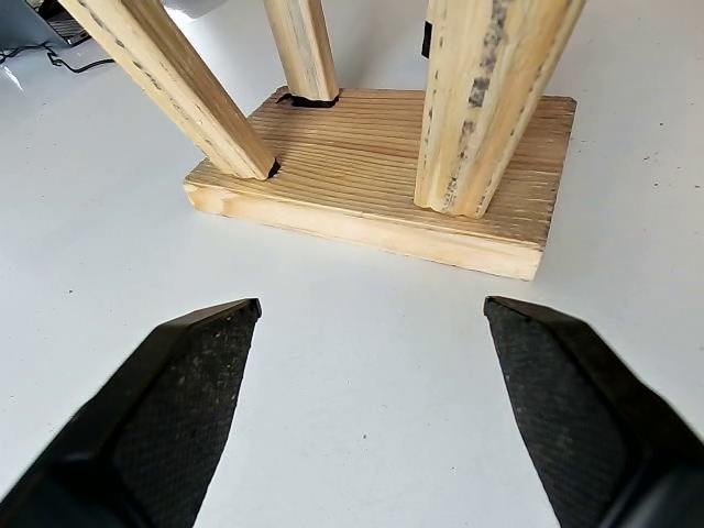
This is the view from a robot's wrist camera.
From the lens, the surface at column 520, row 260 is about 6.4 inches away.
The surface at column 292, row 443 appears at a camera distance of 5.9 inches.
Measured from the camera, the surface at column 61, row 64 is 20.8 inches away.
Between the surface at column 439, row 264 and the surface at column 244, row 177, the lens is nearest to the surface at column 439, row 264.
Looking at the surface at column 228, row 217 and the surface at column 523, row 15, the camera sits closer to the surface at column 523, row 15.
